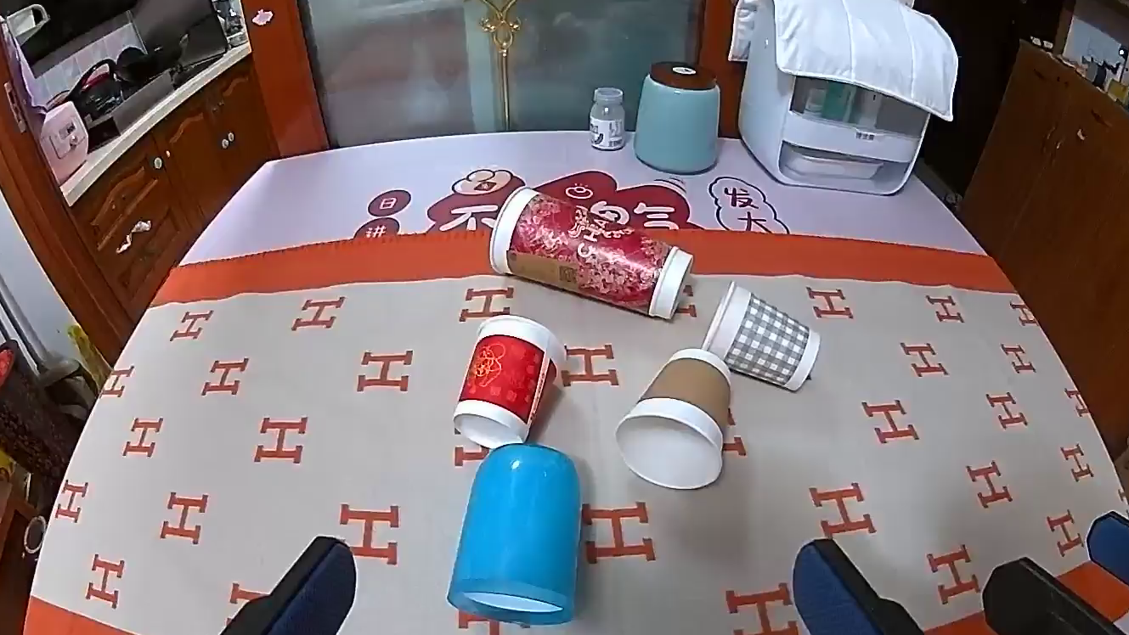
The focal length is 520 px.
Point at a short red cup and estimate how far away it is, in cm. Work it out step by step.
Pixel: (508, 381)
Edges: (485, 448), (531, 320)
Apparent span = sqrt((531 - 485)^2 + (448 - 320)^2) = 136 px
Physical span: about 10.1 cm
Depth = focal length * physical span / apparent span = 520 * 10.1 / 136 = 38.6 cm
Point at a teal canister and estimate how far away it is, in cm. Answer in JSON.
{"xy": [678, 118], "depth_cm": 60.1}
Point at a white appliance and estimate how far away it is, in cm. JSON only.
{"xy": [839, 92], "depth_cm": 55.8}
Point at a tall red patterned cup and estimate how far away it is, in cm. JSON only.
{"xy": [593, 250], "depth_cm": 44.3}
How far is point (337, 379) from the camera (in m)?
0.435
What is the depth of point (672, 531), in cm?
35.4
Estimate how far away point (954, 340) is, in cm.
47.7
